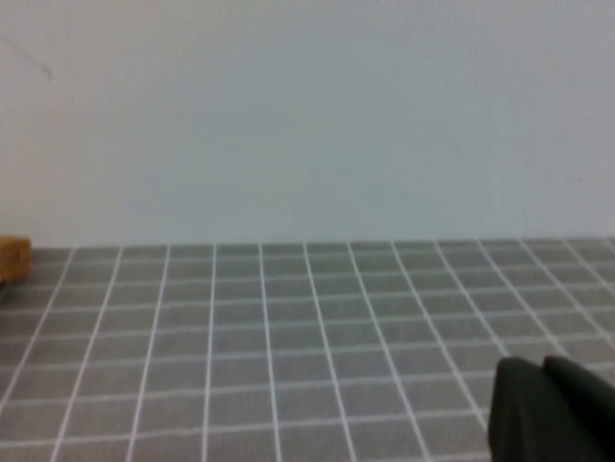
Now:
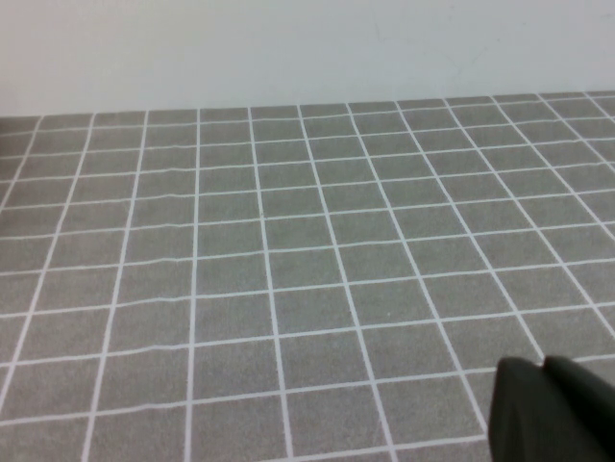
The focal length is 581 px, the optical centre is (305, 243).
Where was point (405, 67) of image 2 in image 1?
[398, 212]
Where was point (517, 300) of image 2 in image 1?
hidden
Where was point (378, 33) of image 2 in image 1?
[373, 184]
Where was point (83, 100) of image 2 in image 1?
[110, 237]
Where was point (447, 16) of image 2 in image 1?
[433, 172]
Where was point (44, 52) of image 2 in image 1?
[79, 197]
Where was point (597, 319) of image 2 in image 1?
out of view
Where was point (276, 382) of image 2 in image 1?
out of view
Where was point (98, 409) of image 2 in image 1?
out of view
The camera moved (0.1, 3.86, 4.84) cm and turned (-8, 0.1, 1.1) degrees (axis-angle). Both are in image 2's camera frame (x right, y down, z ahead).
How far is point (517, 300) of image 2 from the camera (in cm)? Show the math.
In image 1: hidden, so can't triangulate
Estimated depth ≈ 32.3 cm
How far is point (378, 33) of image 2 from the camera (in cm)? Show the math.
In image 1: (373, 184)
Lens distortion: small
With the camera's turn undone = (373, 184) rotated by (8, -0.1, -1.1) degrees = (372, 99)
Parallax in y = 99 − 33 = 66 px
Pixels from centre = 99 − 243 = -144 px
Depth = (focal length × move down − pixels from centre × move ahead) ÷ parallax = (581 × 3.86 − (-144) × 4.84) ÷ 66 = (2242.66 − (-696.96)) ÷ 66 = 2939.62 ÷ 66 = 44.5 cm
